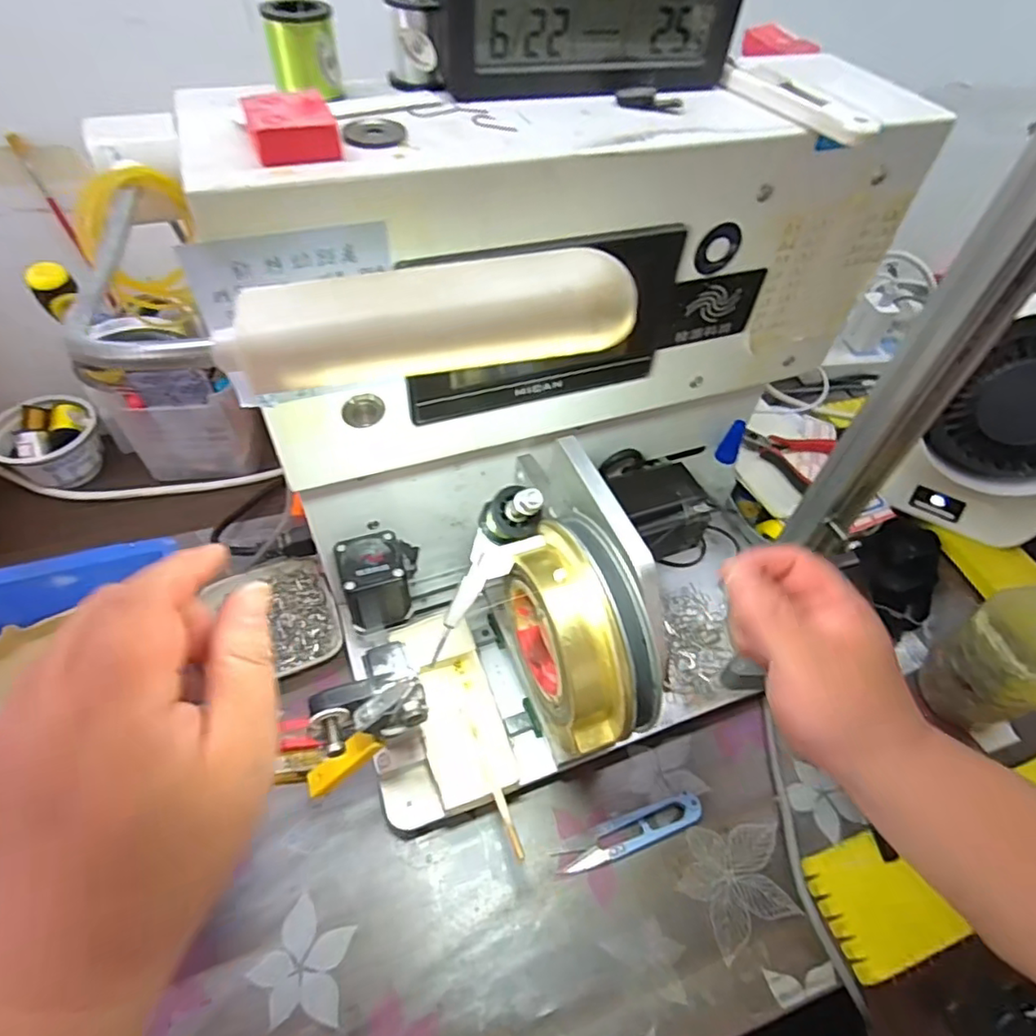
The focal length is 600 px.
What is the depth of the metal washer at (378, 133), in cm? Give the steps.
Opposite edges: (341, 133), (407, 133)
Real size ≈ 2.6 cm
Size in the image = 407 − 341 = 66 px
Distance = focal length × real size ÷ size in the image = 600 × 2.6 ÷ 66 = 23.6 cm
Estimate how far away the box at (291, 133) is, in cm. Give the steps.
Opposite edges: (244, 127), (339, 128)
Real size ≈ 3.4 cm
Size in the image = √((339 − 244)² + (128 − 127)²) = 95 px
Distance = focal length × real size ÷ size in the image = 600 × 3.4 ÷ 95 = 21.5 cm
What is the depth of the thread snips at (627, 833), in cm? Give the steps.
Opposite edges: (560, 870), (703, 808)
Real size ≈ 10.3 cm
Size in the image = √((703 − 560)² + (870 − 808)²) = 156 px
Distance = focal length × real size ÷ size in the image = 600 × 10.3 ÷ 156 = 39.6 cm
